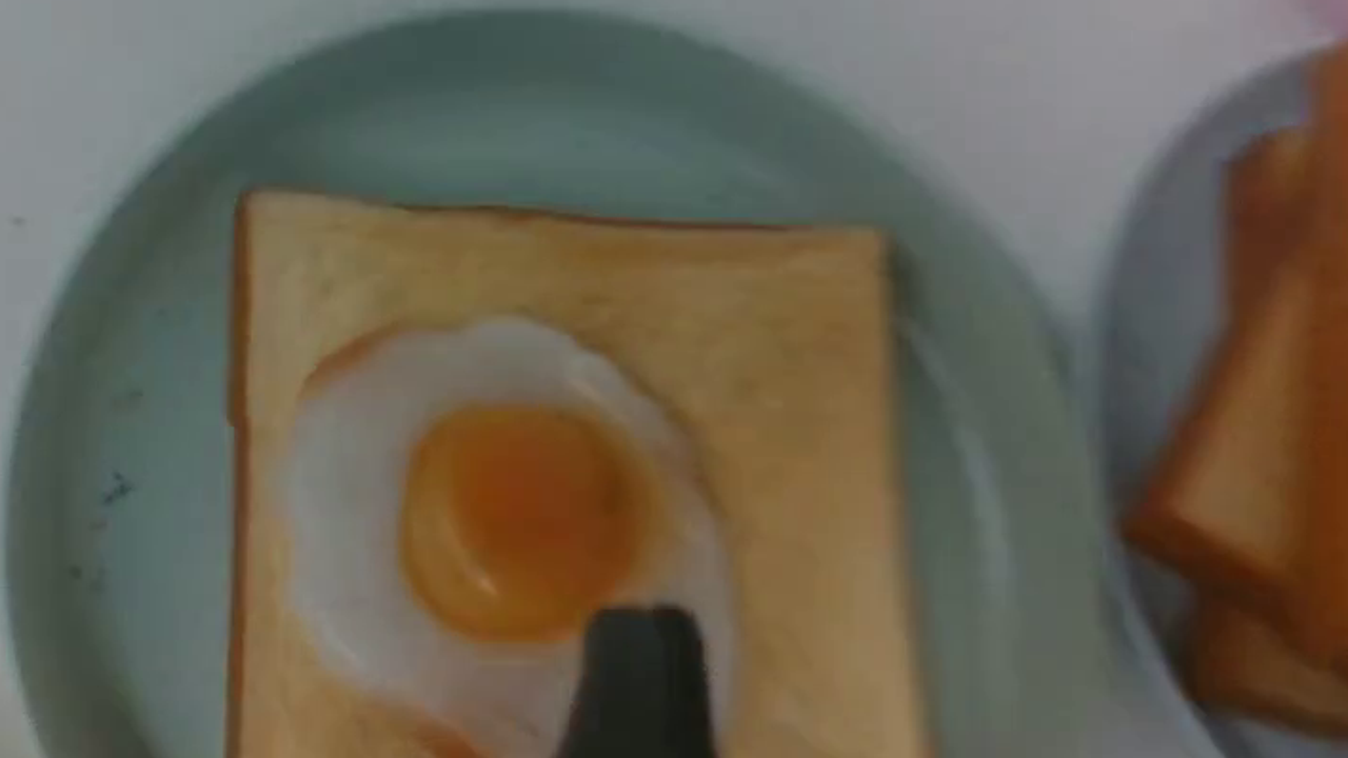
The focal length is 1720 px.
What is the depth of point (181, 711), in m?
0.275
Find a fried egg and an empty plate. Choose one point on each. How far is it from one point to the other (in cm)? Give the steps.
Fried egg: at (511, 518), depth: about 25.9 cm
Empty plate: at (94, 442), depth: about 27.5 cm
Offset in the image plane: about 6.7 cm
Depth offset = 27.5 - 25.9 = 1.6 cm
Distance = sqrt(offset in the image plane^2 + depth offset^2) = sqrt(6.7^2 + 1.6^2) = 6.9 cm
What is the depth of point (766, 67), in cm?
31.0
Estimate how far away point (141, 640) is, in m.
0.274
